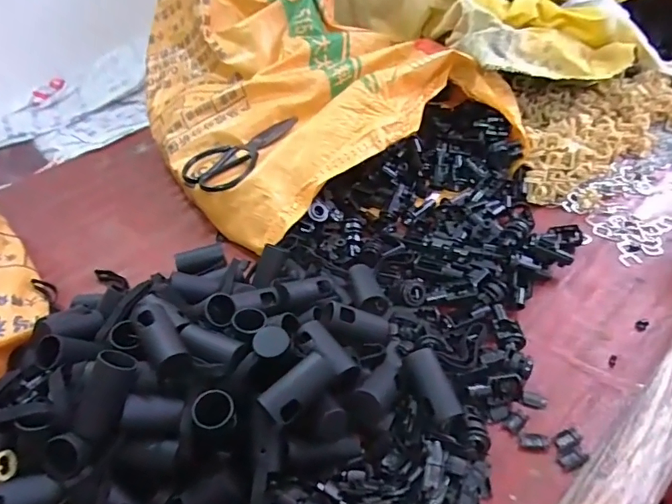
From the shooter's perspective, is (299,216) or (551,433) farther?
(299,216)

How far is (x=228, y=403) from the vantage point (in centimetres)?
35.8

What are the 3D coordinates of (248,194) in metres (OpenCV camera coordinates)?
(-0.117, -0.076, 0.607)

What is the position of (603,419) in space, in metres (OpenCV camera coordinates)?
(0.234, 0.148, 0.429)

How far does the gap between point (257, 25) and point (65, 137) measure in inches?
17.99

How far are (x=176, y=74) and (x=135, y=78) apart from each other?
25.3cm

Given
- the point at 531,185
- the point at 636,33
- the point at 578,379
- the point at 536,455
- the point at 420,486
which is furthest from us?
the point at 636,33

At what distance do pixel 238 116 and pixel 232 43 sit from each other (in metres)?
0.15

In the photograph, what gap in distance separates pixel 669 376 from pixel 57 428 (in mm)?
529

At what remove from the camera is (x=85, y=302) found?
538 mm

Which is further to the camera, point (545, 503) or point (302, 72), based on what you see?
point (302, 72)

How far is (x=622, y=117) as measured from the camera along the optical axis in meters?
0.74

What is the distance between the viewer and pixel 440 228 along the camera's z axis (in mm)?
610

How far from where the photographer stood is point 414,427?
0.41m

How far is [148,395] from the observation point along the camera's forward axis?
1.199ft

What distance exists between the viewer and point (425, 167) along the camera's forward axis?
67.5 cm

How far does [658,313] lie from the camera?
516 mm

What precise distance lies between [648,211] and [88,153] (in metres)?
0.88

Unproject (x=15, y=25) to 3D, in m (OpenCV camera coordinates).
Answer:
(-0.747, -0.528, 1.025)

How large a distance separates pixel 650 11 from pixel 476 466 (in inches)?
37.34

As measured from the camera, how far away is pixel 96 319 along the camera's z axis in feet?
1.55

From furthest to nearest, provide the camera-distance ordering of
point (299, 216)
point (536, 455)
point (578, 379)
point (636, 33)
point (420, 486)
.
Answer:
point (636, 33) → point (299, 216) → point (578, 379) → point (536, 455) → point (420, 486)
